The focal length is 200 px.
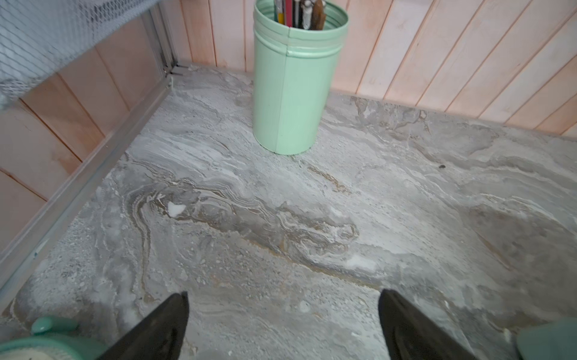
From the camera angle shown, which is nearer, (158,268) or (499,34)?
(158,268)

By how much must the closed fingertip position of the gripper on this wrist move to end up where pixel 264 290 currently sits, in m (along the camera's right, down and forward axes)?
(-0.020, 0.050, 0.109)

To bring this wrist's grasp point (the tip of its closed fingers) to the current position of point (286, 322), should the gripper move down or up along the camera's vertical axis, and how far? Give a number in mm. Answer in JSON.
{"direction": "down", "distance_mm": 73}

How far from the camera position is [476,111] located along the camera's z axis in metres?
0.449

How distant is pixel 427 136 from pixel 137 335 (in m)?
0.452

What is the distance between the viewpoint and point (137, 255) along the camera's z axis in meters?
0.208

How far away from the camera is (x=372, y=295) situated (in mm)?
213

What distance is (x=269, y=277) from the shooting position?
0.211 metres

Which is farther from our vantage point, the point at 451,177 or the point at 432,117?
the point at 432,117

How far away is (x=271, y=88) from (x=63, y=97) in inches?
11.38

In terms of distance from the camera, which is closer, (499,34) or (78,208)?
(78,208)

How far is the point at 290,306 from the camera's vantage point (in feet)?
0.654

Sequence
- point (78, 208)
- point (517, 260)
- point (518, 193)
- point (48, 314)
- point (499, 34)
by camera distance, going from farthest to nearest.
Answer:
point (499, 34)
point (518, 193)
point (517, 260)
point (78, 208)
point (48, 314)

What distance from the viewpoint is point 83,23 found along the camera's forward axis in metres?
0.186

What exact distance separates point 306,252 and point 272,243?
40 millimetres

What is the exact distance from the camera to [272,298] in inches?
7.90

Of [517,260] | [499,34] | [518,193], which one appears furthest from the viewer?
[499,34]

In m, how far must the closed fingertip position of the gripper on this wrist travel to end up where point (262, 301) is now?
0.120

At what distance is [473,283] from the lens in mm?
232

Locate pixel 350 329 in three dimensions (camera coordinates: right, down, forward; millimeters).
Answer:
(65, 131, 195)

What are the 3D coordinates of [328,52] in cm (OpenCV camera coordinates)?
(4.5, -12.4, 20.1)

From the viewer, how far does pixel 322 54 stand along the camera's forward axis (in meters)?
0.200

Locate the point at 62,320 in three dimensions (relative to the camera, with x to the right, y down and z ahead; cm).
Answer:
(-17.5, 10.1, 15.9)

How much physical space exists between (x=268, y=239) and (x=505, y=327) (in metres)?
0.265

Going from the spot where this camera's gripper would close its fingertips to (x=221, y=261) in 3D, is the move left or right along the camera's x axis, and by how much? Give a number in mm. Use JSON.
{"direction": "left", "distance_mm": 66}

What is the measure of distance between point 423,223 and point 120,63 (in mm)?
527

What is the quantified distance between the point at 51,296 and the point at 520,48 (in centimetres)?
73.7
